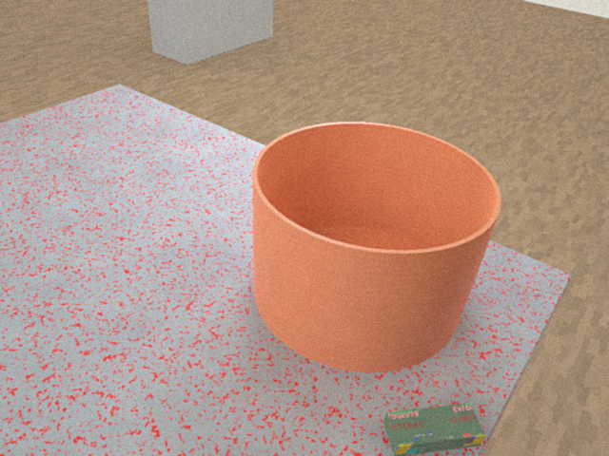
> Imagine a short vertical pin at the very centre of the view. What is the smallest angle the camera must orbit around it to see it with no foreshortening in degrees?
Approximately 36 degrees
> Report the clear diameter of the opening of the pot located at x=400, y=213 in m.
Approximately 0.227 metres
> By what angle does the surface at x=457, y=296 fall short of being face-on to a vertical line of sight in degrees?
Approximately 89 degrees
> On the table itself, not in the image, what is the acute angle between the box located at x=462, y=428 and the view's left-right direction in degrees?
Approximately 10 degrees
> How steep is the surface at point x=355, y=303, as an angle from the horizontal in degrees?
Approximately 89 degrees
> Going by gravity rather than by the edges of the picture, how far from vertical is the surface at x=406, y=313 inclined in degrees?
Approximately 1 degree
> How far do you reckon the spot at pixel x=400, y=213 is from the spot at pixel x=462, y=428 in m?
Approximately 0.280 metres
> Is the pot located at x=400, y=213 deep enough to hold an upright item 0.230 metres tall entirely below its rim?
No
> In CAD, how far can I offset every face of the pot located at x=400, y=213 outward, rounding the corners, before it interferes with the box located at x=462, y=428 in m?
Approximately 0.053 metres
